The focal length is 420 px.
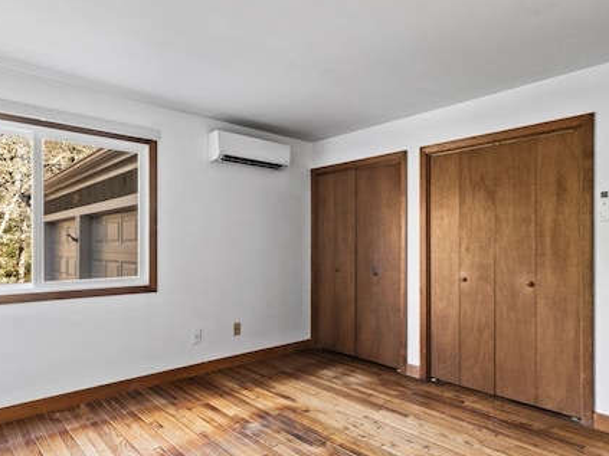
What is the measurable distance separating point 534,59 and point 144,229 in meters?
3.16

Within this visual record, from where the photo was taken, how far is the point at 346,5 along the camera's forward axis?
6.89 ft

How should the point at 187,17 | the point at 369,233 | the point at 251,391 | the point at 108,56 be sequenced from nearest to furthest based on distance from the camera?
the point at 187,17, the point at 108,56, the point at 251,391, the point at 369,233

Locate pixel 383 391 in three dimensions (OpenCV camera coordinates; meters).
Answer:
(0.65, 1.33, 3.32)

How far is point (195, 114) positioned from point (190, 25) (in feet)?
5.32

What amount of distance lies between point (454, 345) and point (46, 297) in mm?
3115

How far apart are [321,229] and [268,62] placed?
88.8 inches

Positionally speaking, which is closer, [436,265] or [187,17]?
[187,17]

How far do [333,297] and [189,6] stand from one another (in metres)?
3.15

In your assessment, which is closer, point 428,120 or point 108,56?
point 108,56

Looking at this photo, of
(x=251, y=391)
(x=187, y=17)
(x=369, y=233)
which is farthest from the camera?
(x=369, y=233)

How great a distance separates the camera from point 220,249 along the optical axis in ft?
13.4

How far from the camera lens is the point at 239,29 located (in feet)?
7.81

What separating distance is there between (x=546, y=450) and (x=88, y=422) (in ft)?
9.48

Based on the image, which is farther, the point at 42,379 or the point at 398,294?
the point at 398,294

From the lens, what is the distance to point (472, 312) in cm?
328

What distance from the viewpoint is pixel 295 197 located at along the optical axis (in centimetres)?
471

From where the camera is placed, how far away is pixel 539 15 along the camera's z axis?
6.94ft

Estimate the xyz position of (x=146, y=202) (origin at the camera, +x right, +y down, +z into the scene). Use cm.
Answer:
(-131, -21, 366)

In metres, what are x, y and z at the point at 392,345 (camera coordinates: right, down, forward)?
(0.84, 1.13, 3.92)

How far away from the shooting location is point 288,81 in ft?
10.2

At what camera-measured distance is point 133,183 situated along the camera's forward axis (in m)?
3.67

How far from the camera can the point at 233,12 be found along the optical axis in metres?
2.20
